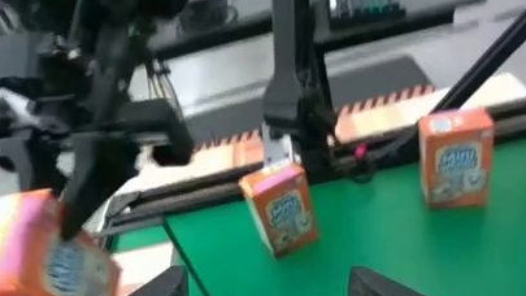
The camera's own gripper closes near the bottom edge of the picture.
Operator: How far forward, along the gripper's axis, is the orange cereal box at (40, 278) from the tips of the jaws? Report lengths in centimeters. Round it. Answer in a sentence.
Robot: The forward offset of the orange cereal box at (40, 278) from the gripper's fingertips along the gripper's pointing direction is 14cm.
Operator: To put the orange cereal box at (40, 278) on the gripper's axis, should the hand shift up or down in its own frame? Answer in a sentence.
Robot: For pointing at the orange cereal box at (40, 278), the required vertical shift in gripper coordinates is down.
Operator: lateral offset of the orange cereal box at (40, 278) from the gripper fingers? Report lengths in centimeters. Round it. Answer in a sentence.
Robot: With respect to the gripper tips, the lateral displacement of the orange cereal box at (40, 278) is 13cm to the left.
